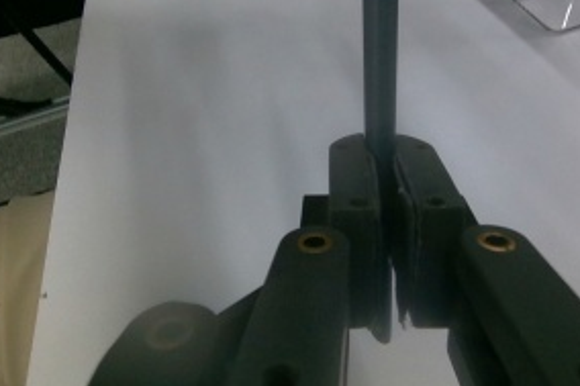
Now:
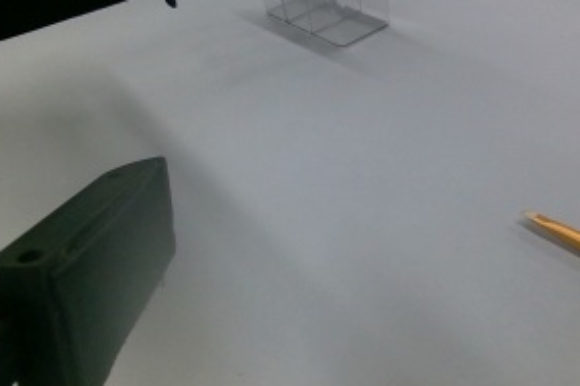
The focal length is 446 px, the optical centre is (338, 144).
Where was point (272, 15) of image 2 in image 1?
out of view
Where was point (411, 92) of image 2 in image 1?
out of view
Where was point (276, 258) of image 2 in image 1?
[414, 364]
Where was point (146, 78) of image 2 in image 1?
[292, 12]
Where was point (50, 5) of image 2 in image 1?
out of view
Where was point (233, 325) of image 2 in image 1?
out of view
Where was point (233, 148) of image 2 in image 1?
hidden
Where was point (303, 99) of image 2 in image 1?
[485, 103]
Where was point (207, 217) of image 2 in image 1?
hidden
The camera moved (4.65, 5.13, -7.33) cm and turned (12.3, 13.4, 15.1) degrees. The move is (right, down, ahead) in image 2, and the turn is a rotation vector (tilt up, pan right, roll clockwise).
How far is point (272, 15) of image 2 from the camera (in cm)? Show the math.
In image 1: out of view, so can't triangulate
Depth ≈ 44.4 cm
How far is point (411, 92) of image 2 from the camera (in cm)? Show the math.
In image 1: out of view, so can't triangulate
Depth ≈ 31.2 cm
